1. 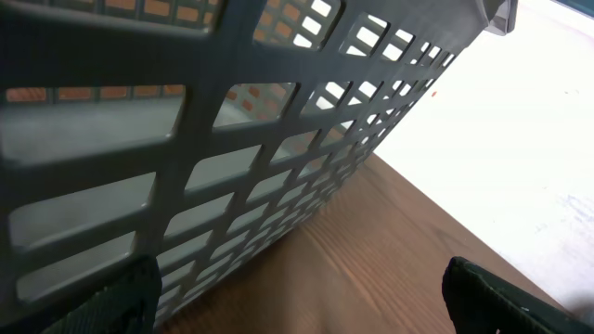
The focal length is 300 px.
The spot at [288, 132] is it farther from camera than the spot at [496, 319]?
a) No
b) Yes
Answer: b)
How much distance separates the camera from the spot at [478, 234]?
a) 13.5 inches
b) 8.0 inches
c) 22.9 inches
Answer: c)
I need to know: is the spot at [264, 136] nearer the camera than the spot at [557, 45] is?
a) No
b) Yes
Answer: b)
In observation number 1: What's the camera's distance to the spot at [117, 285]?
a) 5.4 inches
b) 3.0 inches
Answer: b)
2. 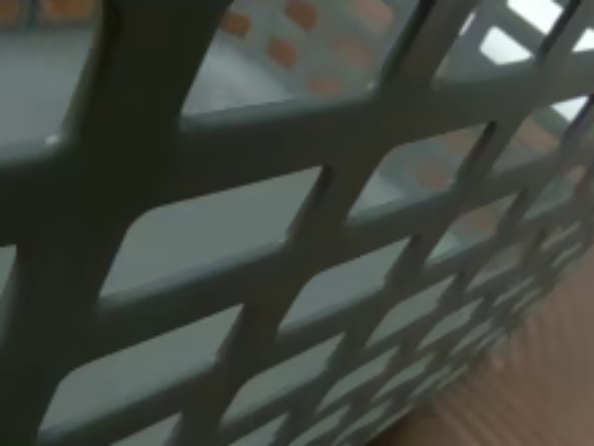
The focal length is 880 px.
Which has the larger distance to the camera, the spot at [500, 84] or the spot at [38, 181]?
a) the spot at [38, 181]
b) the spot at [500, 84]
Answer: b)
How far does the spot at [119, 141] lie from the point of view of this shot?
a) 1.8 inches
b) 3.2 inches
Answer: b)
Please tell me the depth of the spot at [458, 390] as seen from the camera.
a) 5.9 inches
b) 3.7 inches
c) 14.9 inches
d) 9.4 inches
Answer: c)
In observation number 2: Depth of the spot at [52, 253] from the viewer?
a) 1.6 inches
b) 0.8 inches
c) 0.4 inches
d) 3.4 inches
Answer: d)
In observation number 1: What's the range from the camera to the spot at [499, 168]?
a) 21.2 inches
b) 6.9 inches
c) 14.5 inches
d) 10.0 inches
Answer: a)
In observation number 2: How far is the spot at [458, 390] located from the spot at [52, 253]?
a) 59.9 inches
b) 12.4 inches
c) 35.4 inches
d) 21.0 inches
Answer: b)
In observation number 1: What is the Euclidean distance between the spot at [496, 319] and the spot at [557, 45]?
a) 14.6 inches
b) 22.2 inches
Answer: b)
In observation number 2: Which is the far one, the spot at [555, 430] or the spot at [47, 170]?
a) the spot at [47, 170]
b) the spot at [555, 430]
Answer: b)
